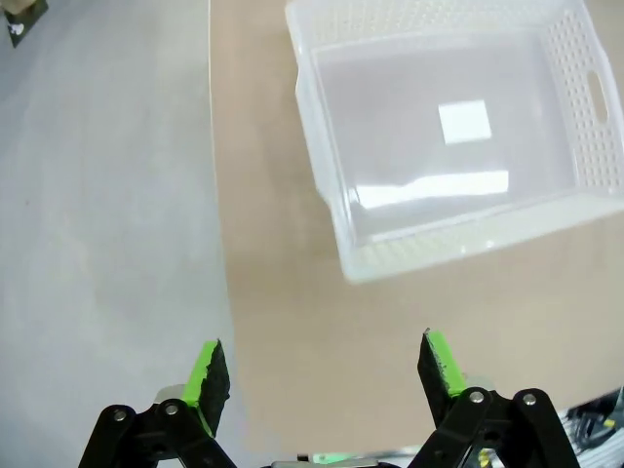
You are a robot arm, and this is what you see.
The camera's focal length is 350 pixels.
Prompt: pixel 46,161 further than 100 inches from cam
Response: Nope

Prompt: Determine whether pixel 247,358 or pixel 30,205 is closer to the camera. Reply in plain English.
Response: Between pixel 247,358 and pixel 30,205, the one closer to the camera is pixel 247,358.

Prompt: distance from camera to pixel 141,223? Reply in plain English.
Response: From the viewpoint of this photo, pixel 141,223 is 45 inches away.

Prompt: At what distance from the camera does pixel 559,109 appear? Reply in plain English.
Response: From the lens, pixel 559,109 is about 11 inches away.

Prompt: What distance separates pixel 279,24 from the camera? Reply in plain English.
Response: In camera coordinates, pixel 279,24 has a depth of 11 inches.

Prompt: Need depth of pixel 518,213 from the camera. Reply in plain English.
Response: The picture puts pixel 518,213 at a depth of 12 inches.

